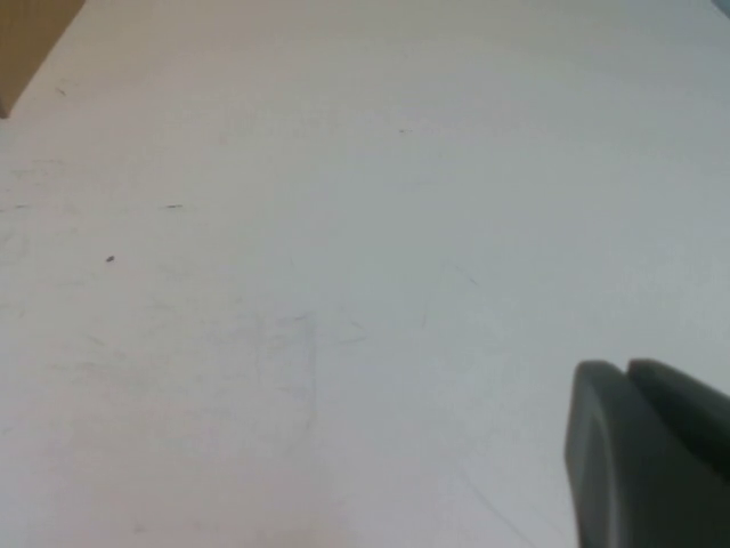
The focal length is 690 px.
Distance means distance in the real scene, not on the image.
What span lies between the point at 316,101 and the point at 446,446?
0.851 ft

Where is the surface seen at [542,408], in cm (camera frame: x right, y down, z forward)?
(7.0, 4.7, 25.9)

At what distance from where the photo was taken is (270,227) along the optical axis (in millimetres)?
337

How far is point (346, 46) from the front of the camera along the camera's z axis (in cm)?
49.1

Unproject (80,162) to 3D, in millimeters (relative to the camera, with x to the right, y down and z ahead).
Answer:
(-150, -65, 378)

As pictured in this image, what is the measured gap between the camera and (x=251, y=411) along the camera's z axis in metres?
0.256

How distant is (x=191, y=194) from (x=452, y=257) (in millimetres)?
139

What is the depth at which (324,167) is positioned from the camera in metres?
0.377

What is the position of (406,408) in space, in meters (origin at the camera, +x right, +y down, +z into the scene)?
(0.019, 0.047, 0.258)

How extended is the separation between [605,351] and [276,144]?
213 mm

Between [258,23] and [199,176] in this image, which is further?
[258,23]

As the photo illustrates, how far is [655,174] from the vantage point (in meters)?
0.374

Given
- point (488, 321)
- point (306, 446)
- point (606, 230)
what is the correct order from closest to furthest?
point (306, 446)
point (488, 321)
point (606, 230)

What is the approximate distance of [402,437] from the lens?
0.248 metres

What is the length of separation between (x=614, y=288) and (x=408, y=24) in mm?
298

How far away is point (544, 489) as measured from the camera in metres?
0.234

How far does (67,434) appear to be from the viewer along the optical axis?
249mm

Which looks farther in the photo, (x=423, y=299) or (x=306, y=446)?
(x=423, y=299)

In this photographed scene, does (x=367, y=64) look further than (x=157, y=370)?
Yes

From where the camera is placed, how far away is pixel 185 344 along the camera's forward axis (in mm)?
281

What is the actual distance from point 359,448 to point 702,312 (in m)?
0.162

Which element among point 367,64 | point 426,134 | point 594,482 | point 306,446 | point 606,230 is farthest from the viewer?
point 367,64

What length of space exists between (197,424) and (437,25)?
38.0 cm
